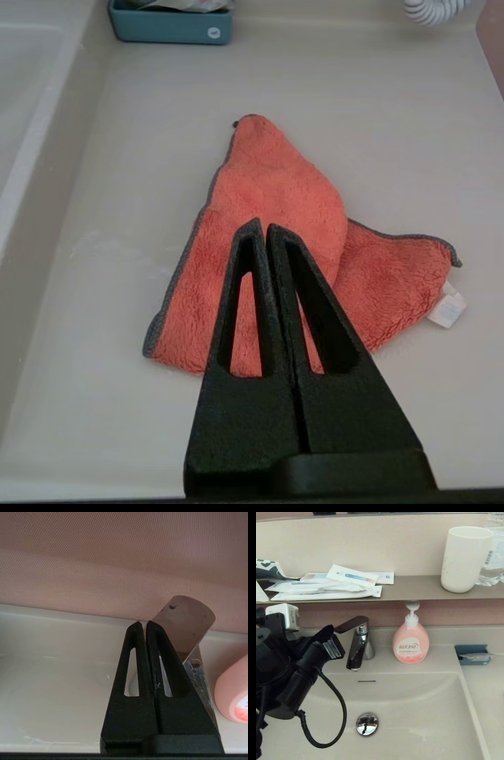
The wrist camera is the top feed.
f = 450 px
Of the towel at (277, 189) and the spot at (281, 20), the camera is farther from the spot at (281, 20).
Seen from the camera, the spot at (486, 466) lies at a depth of 258mm.
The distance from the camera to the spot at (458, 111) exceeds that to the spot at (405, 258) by 99mm.
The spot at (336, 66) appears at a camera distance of 404mm.
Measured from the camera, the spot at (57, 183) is 313mm away.
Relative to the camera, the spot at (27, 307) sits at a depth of 279mm.
